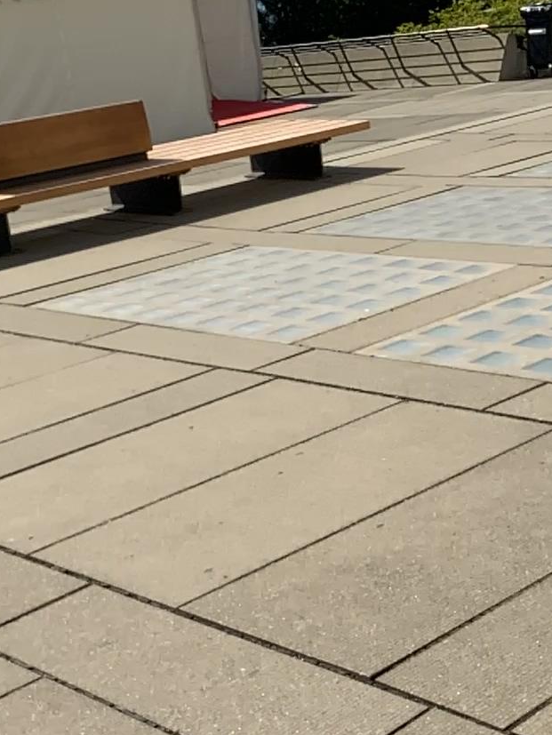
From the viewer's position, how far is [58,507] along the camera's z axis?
475 cm

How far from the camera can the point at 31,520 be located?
4.66 meters

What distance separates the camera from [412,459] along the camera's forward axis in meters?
4.69

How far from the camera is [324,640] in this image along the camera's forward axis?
11.3 feet

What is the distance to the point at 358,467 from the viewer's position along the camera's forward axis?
470cm
